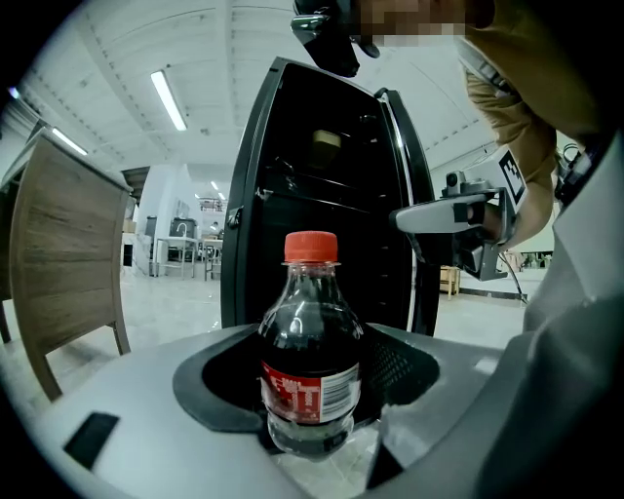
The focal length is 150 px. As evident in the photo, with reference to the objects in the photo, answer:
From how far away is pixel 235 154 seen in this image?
8.712ft

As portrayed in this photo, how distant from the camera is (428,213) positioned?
12.1 centimetres

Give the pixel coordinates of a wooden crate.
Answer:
(449, 280)

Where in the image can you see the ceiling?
[106, 58]
